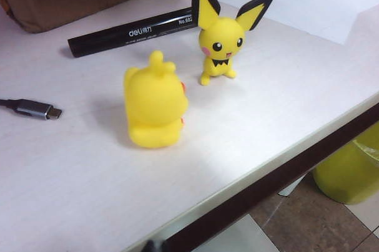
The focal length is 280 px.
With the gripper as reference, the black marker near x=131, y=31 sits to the left.
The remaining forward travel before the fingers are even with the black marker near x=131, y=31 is 19.7 centimetres.
